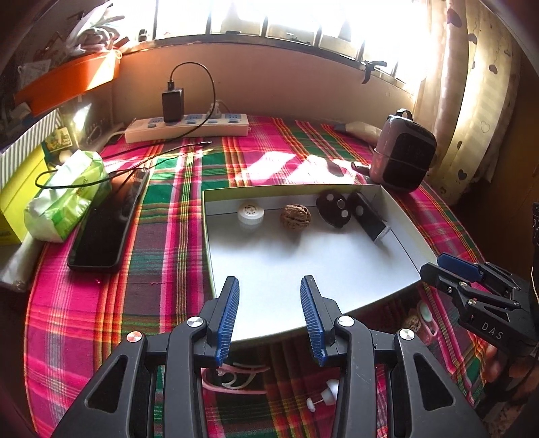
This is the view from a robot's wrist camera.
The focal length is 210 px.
After mirroring the image left-to-right, would the white plug sit to the left or right of the black phone?
=> left
For a person standing where the camera is and facing the same way, which hand, left or right, is nearer to the black phone?
=> left
In standard image coordinates, where y grows downward, which of the white plug or the walnut has the smaller y value?
=> the walnut
To touch the white plug, would the camera have to travel farther than the black phone is from it?
=> no
